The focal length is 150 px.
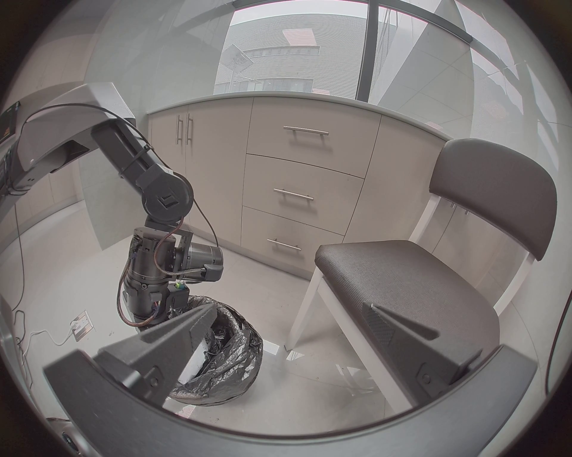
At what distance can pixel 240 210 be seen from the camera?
0.681 metres

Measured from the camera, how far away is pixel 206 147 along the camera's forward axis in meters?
0.601

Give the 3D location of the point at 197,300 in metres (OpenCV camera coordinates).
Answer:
(-0.217, 0.174, 0.323)

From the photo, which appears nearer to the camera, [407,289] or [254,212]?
[407,289]

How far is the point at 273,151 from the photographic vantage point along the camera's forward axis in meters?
0.526

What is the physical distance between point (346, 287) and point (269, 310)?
0.504 metres

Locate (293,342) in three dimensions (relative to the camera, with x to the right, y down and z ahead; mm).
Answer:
(23, 362, 426)

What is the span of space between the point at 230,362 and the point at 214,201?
667 mm

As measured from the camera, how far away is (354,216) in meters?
0.532

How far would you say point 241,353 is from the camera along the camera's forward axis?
0.237 meters

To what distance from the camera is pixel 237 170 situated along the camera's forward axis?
60.1 centimetres

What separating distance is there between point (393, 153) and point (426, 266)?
1.160 ft

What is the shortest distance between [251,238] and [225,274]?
23.4cm

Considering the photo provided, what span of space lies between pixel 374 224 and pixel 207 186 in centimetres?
74.8

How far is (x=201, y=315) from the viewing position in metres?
0.069

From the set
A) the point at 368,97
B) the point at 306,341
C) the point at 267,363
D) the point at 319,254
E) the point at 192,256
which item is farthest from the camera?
the point at 368,97

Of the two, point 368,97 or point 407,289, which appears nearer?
point 407,289

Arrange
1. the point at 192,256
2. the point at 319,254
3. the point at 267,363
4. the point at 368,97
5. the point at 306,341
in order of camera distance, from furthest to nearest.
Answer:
the point at 368,97 > the point at 306,341 > the point at 267,363 > the point at 319,254 > the point at 192,256

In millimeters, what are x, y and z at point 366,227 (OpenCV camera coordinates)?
(295, -7, 533)

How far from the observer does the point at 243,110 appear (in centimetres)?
48.7

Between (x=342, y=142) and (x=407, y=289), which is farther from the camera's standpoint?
(x=342, y=142)

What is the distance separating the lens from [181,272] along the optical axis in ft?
0.545

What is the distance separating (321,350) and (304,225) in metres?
0.488
